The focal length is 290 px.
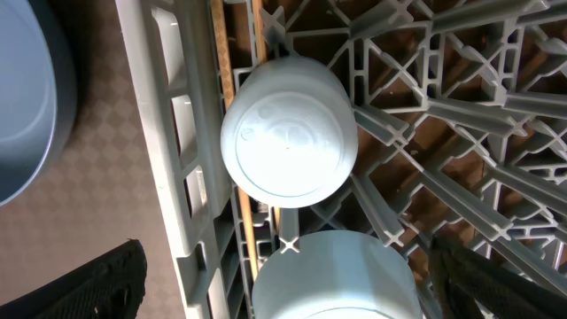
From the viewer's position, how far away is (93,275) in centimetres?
7.3

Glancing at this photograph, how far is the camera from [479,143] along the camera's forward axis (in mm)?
202

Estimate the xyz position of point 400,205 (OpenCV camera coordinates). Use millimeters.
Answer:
(93, 37, 223)

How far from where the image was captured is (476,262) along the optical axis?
74 millimetres

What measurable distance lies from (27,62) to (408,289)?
1.009 ft

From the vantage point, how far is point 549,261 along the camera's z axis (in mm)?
235

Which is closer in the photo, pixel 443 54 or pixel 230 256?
pixel 443 54

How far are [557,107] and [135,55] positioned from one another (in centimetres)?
22.4

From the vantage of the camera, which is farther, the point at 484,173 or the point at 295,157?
the point at 484,173

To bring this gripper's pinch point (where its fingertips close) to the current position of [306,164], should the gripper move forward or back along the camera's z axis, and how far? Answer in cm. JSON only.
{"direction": "forward", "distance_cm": 2.5}

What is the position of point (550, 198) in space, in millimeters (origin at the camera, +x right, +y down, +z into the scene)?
(162, 24, 171)

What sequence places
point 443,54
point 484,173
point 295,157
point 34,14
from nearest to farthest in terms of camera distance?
point 295,157 → point 34,14 → point 443,54 → point 484,173

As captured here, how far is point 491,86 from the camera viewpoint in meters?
0.198

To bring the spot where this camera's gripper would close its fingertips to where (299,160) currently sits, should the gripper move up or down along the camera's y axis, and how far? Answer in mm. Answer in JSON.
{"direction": "up", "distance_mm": 34}

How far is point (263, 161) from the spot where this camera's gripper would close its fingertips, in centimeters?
4.2

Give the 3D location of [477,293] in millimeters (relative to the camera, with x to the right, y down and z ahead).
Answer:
(47, 33, 68)

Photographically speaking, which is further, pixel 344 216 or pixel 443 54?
pixel 344 216

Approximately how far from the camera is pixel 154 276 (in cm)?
26.7

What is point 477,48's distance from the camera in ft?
0.656

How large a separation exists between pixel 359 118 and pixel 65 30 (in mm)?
217

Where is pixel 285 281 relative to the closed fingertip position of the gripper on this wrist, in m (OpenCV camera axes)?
(0.003, 0.041, 0.083)

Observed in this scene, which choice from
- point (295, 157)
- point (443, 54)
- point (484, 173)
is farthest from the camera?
point (484, 173)

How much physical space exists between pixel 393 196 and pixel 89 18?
0.267m

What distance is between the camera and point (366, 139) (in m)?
0.219

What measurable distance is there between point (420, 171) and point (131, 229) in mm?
249

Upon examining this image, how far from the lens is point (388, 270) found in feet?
0.579

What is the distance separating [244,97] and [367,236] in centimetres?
13.4
